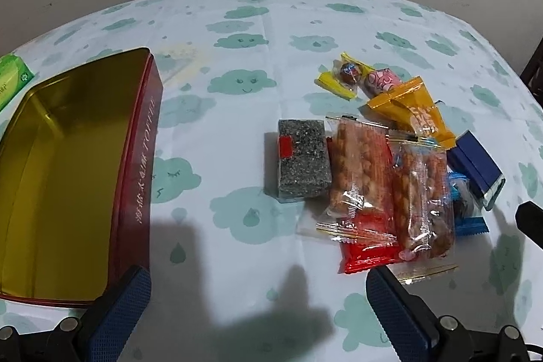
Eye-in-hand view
Trimming one side off the image so that the red pack @ (367, 256) is cut out, which side goes, the left or right?
Right.
Starting from the centre of the picture, which direction leads toward the red pack @ (367, 256), left or right?
Right.
Treating the image as a 2D array with row 0 at the bottom, is the red pack @ (367, 256) in a higher-numbered row than the grey seed bar @ (300, 157)?
No.
After a pan to centre the open red toffee tin @ (45, 184) that stops halfway, on which side of centre does the open red toffee tin @ (45, 184) remain, left or right?
Left.
If x were measured leftward from the right edge, which of the open red toffee tin @ (45, 184) and the image centre would have the higher x, the object or the centre?
The object.
